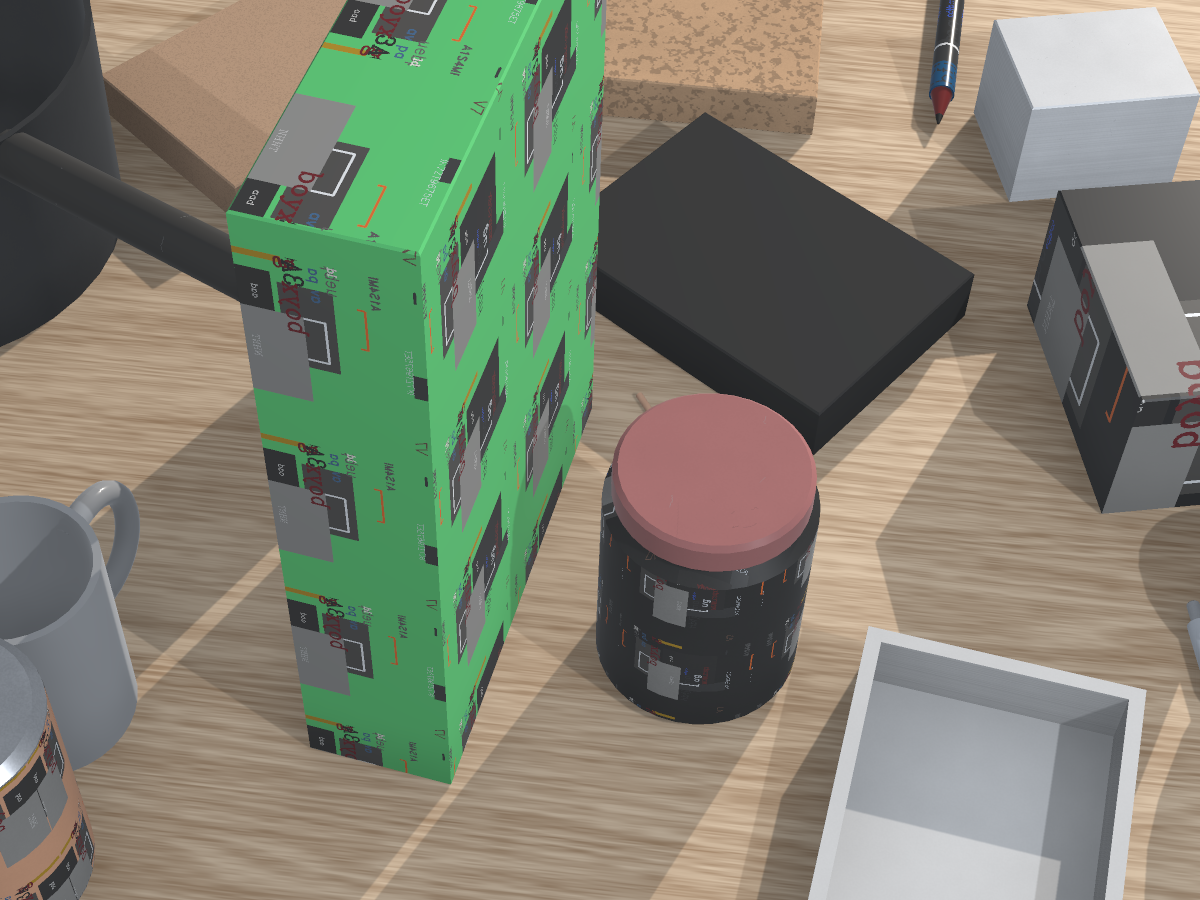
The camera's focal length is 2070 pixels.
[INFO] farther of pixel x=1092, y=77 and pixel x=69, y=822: Pixel x=1092, y=77
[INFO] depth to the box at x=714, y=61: 105.3 centimeters
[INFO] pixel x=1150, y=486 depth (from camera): 89.5 centimeters
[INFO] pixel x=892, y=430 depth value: 93.4 centimeters
